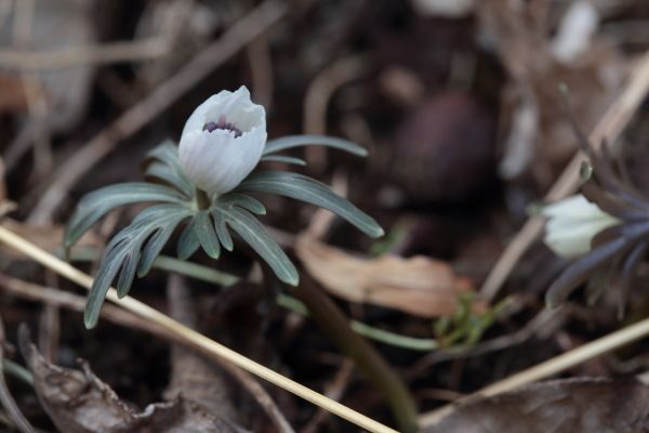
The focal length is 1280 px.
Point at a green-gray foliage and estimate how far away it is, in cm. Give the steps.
Position in the image: (200, 218)
Edges: (64, 246), (365, 153)
Size in pixels = √((365 − 64)² + (246 − 153)²) = 315 px
Actual size ≈ 4.1 cm
Depth = focal length × actual size / size in pixels = 1280 × 4.1 / 315 = 16.7 cm
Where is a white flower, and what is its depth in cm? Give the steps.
Position in the image: (223, 141)
Edges: (200, 187), (247, 89)
Size in pixels = √((247 − 200)² + (187 − 89)²) = 109 px
Actual size ≈ 1.4 cm
Depth = focal length × actual size / size in pixels = 1280 × 1.4 / 109 = 16.4 cm
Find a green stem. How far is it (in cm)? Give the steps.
Position in the image: (280, 299)
Edges: (60, 250), (436, 348)
Size in pixels = √((436 − 60)² + (348 − 250)²) = 389 px
Actual size ≈ 6.4 cm
Depth = focal length × actual size / size in pixels = 1280 × 6.4 / 389 = 21.1 cm
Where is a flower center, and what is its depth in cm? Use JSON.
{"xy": [222, 126], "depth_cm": 16.9}
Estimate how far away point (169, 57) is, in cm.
27.2
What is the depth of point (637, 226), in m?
0.19
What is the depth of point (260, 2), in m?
0.29
